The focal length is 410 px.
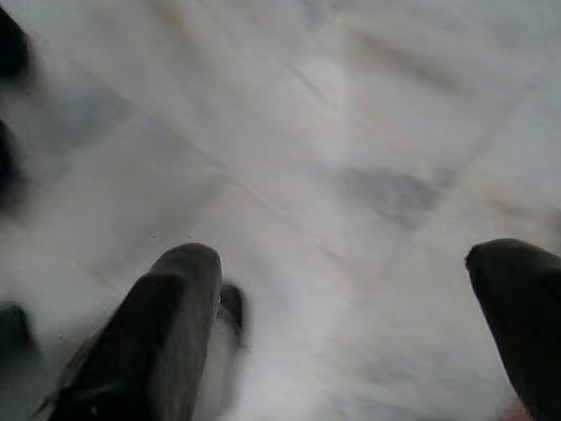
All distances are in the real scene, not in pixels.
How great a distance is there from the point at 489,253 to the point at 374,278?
1.831 feet

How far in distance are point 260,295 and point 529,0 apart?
79.8cm

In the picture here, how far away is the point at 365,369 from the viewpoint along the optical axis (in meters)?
0.621

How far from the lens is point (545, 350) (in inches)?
2.79

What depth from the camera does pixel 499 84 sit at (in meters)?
0.779

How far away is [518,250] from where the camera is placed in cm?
8.8

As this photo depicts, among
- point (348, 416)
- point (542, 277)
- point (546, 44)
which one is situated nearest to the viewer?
point (542, 277)

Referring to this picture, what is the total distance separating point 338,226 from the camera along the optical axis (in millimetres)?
638

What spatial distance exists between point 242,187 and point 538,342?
0.577m

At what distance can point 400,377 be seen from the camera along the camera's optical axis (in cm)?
62.2

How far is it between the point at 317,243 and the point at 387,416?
0.931ft

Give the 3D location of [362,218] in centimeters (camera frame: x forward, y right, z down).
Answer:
(64.0, 12.8, 1.2)

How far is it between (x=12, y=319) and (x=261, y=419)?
391mm

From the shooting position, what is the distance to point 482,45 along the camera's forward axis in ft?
2.612

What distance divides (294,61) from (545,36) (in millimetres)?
551

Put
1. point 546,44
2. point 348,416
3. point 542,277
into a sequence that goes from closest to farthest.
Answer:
point 542,277
point 348,416
point 546,44

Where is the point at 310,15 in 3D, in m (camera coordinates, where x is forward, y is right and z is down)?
(0.668, 0.049, -0.316)

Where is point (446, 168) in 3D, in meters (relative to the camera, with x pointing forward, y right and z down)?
(0.666, 0.271, -0.069)

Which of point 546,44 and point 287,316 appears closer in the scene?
point 287,316

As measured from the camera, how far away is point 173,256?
88 mm

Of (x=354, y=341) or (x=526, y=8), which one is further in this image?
(x=526, y=8)

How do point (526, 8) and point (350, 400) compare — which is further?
point (526, 8)

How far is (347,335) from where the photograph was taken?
0.626 meters
